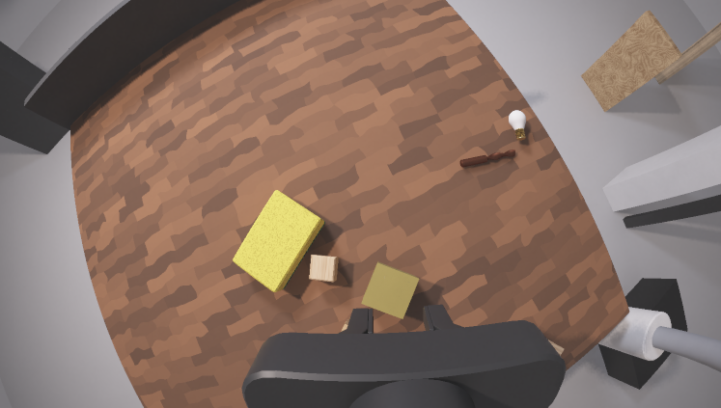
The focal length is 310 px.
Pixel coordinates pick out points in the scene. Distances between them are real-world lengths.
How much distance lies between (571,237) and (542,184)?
0.302 feet

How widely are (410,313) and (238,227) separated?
0.258 m

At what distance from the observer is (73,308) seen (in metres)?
1.316

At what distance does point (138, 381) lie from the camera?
369mm

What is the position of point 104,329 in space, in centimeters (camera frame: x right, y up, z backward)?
(-154.9, -76.3, -128.7)

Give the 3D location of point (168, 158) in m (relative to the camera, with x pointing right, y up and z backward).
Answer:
(-0.312, 0.071, -0.425)

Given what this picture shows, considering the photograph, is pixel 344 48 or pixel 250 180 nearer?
pixel 250 180

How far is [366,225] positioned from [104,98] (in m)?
0.606

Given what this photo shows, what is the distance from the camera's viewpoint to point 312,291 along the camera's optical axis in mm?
382

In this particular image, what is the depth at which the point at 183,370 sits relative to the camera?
0.371 m

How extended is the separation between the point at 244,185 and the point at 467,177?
0.308 metres

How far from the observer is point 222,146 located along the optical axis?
42.2 cm

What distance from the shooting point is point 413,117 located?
1.353 feet

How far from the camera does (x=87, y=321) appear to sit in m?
1.298

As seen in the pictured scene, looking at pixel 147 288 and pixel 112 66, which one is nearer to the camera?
pixel 147 288

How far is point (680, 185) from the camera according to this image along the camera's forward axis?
74.8cm
